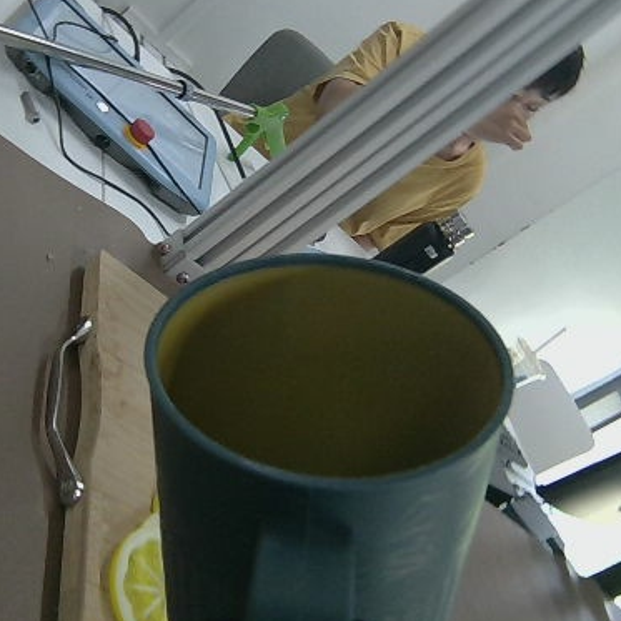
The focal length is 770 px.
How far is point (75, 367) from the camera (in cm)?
45.2
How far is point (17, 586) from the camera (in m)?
0.35
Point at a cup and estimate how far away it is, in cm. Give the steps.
Location: (298, 531)
Opposite edges: (155, 449), (495, 449)
Size in the image = 495 − 155 = 340 px
Physical size ≈ 6.8 cm
Depth = focal length × physical size / size in the image = 770 × 6.8 / 340 = 15.4 cm
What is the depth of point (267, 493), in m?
0.14
